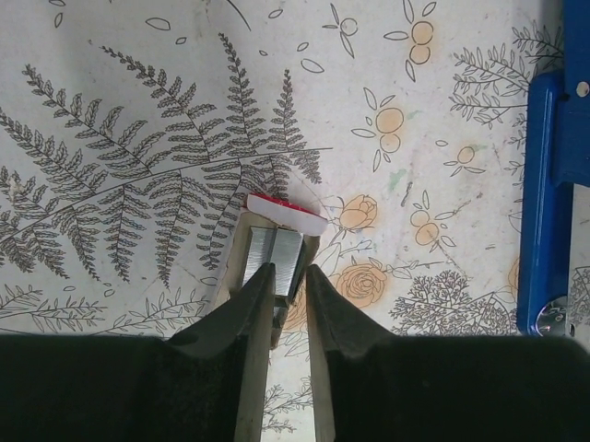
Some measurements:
Input: Quick sanity check: the spot at column 293, row 219 more than 31 centimeters out from the camera?
Output: no
Input: In three-dimensional space, how far apart are the spot at column 426, row 317 and the spot at column 293, row 219 in centimetres? Leave out the unit.
Output: 10.2
Input: Distance of the spot at column 426, row 317 from the lens in centimetres? Leave out the unit.
Output: 19.9
